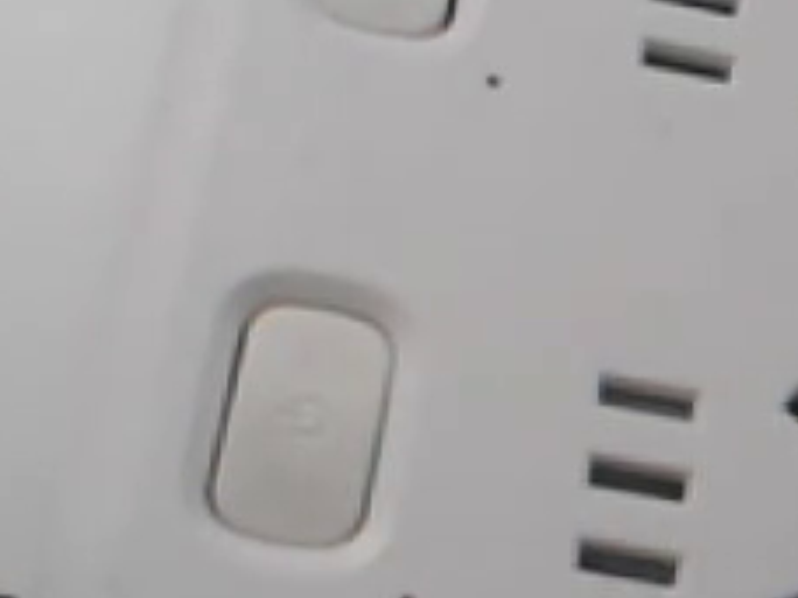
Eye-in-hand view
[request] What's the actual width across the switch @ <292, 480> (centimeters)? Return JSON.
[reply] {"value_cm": 1.1}
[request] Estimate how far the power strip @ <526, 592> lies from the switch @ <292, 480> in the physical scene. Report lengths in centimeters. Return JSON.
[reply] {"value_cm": 1.8}
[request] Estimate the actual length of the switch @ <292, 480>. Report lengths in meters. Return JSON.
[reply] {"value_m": 0.017}
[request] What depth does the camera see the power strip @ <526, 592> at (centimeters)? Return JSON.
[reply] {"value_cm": 12.2}
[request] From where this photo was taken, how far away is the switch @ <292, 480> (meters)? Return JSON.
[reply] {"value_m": 0.122}
